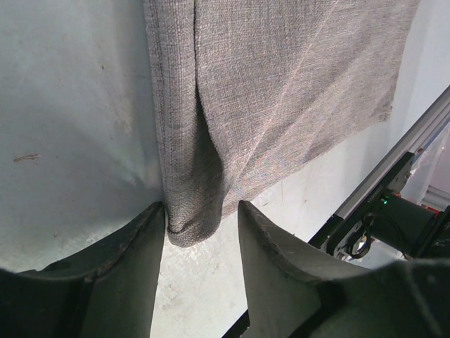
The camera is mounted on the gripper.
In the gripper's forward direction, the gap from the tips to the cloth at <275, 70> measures 4.9 centimeters.
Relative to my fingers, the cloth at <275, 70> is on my right.
